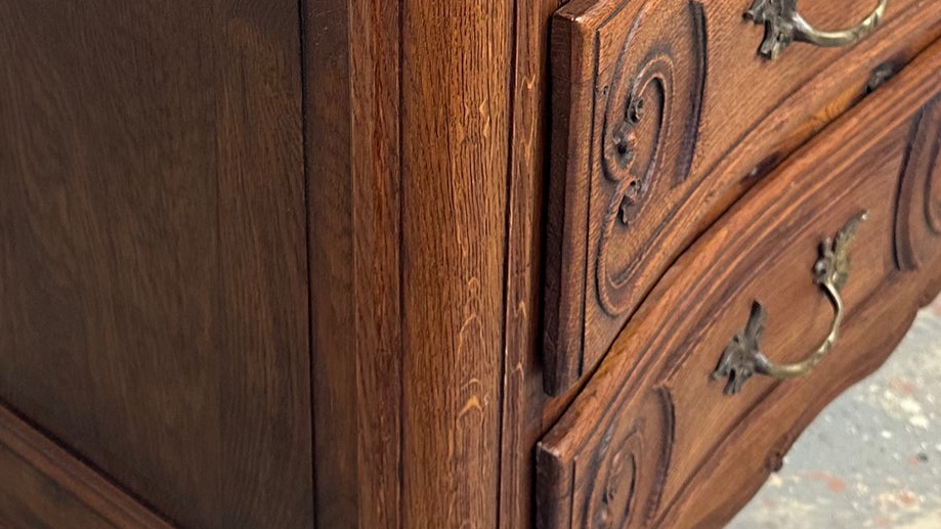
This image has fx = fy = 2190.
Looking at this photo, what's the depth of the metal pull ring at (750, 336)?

Its depth is about 121 cm.

